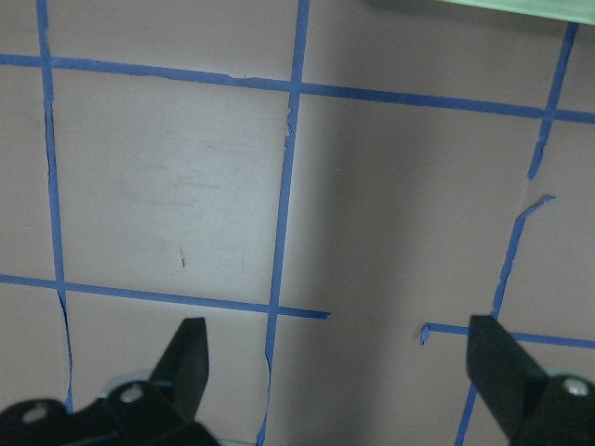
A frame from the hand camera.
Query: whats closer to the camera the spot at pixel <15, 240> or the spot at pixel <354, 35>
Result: The spot at pixel <354, 35>.
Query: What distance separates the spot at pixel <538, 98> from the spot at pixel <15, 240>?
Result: 54.8 cm.
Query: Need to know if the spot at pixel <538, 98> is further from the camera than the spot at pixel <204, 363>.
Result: Yes.
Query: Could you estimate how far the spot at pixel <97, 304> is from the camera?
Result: 48.5 cm.
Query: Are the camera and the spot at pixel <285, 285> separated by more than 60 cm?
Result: No.
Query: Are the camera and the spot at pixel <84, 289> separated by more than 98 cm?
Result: No.
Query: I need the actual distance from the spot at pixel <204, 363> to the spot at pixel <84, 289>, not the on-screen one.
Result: 40.3 cm.
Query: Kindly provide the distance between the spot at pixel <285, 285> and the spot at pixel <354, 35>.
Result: 25.7 cm.
